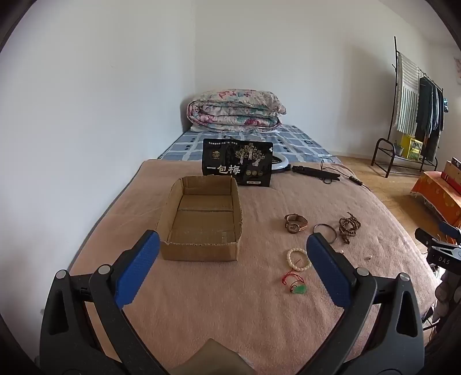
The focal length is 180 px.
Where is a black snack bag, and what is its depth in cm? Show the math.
Position in the image: (238, 161)
Edge pixels: (202, 158), (272, 165)
Span in the image = √((272 − 202)² + (165 − 158)²) = 70 px
Physical span ≈ 23.7 cm
Distance from the camera = focal length × physical span ÷ span in the image = 180 × 23.7 ÷ 70 = 60.9 cm
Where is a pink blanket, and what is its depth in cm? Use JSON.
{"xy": [230, 317], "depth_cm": 23.5}
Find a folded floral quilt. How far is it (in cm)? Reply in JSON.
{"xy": [235, 111], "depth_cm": 125.5}
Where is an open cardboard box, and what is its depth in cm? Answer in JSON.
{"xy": [202, 219], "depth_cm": 44.9}
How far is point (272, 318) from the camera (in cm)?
23.0
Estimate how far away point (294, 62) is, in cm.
142.5
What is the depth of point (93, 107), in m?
0.361
